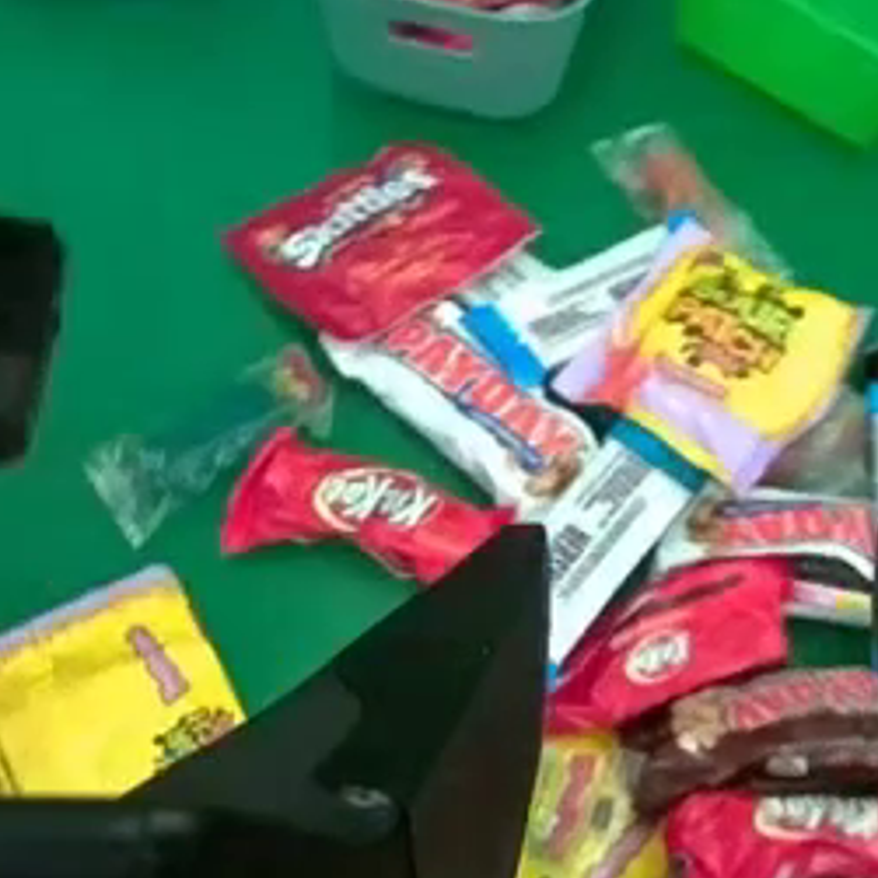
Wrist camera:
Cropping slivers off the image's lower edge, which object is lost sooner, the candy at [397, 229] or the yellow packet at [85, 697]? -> The yellow packet
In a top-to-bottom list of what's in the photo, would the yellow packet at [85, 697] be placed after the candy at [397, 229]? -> Yes
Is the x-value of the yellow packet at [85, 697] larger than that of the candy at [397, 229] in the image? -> No
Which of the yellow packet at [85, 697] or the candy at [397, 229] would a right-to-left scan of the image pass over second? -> The yellow packet
